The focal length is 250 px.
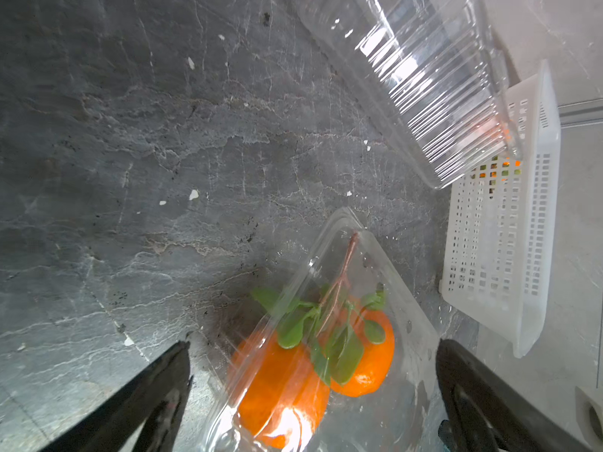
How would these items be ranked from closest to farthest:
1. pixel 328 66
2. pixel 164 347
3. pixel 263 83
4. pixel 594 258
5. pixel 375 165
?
pixel 164 347 < pixel 263 83 < pixel 328 66 < pixel 375 165 < pixel 594 258

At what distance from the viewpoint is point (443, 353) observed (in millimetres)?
91

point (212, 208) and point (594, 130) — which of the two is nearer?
point (212, 208)

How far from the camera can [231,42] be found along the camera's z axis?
15.5cm

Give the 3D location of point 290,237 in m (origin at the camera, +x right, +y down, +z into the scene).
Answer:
(-0.008, 0.008, 0.196)

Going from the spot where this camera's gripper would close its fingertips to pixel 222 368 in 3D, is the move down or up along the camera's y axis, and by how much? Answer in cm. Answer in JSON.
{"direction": "down", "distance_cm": 4.0}

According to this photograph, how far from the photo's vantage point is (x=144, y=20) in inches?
5.04

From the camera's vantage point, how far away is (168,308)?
0.15 metres

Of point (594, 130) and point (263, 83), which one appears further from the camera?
point (594, 130)

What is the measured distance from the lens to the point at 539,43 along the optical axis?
0.36m

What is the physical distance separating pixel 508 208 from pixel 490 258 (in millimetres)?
63

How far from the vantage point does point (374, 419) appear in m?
0.29

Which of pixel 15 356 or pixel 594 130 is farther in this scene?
pixel 594 130

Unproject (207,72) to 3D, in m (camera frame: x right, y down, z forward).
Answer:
(-0.055, -0.084, 0.149)

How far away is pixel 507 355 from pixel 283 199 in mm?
661

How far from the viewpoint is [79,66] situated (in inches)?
4.55

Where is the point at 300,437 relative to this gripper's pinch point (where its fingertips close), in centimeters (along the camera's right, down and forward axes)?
(-0.6, 4.9, 3.0)

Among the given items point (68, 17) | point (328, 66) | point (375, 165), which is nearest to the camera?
point (68, 17)

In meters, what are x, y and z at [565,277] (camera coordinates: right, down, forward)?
(0.538, 0.099, 0.488)

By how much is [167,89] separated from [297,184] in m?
0.10

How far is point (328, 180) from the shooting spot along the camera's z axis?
217 mm

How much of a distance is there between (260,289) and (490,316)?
0.31m

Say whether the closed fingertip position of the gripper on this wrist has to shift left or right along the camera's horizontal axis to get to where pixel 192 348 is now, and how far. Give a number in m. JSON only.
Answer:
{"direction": "left", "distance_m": 0.070}

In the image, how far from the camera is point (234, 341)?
17.4 cm

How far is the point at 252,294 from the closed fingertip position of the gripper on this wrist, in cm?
9.1

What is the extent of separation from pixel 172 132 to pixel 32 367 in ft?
0.38

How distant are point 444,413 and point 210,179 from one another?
1.734 ft
